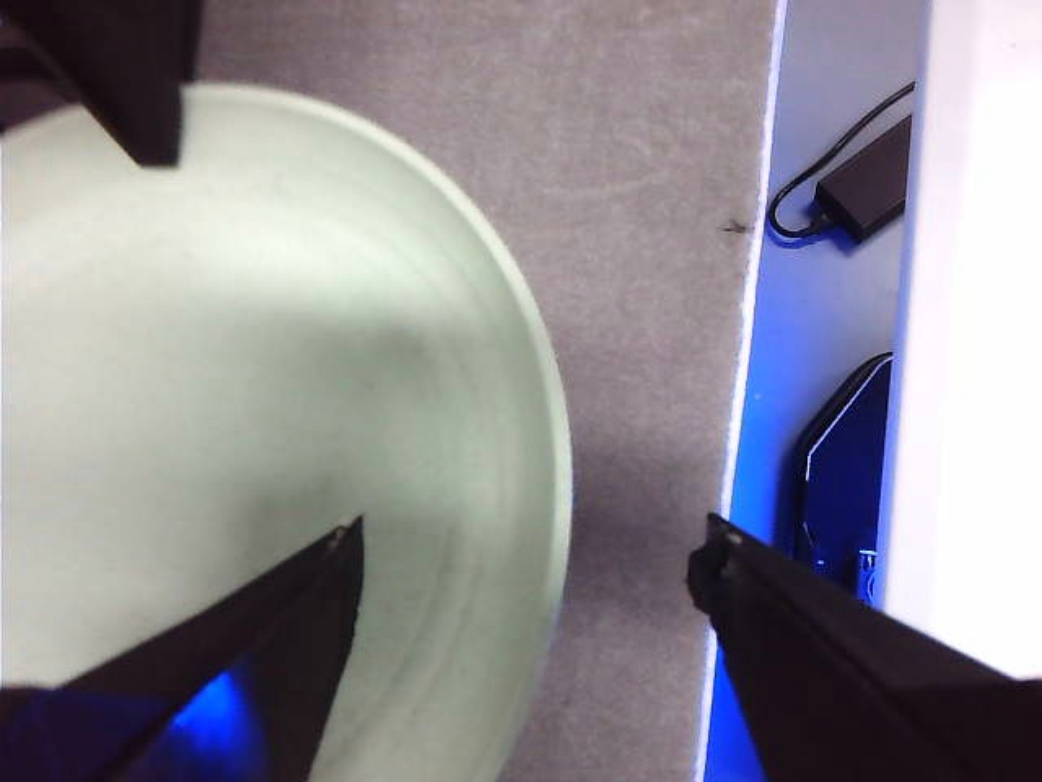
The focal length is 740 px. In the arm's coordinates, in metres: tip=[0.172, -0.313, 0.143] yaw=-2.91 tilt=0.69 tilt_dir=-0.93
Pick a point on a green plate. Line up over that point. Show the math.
Green plate: at (272, 341)
Where the gripper would land: (568, 549)
Offset right in the image ≈ -0.081 m
Offset up in the image ≈ 0.055 m
Image right, in the arm's axes = (cos(yaw), sin(yaw)) = (cos(-2.91), sin(-2.91)) = (-0.973, -0.230)
Image up, in the arm's axes = (-sin(yaw), cos(yaw)) = (0.230, -0.973)
Move = offset right × image right + offset up × image up = -0.081 × (-0.973, -0.230) + 0.055 × (0.230, -0.973) = (0.091, -0.035) m
Goal = tip + move = (0.172, -0.313) + (0.091, -0.035) = (0.263, -0.348) m
Length of the move = √(0.091² + (-0.035)²) = 0.097 m
Lined up already (within 0.02 m)? 0.097 ≥ 0.02, so no
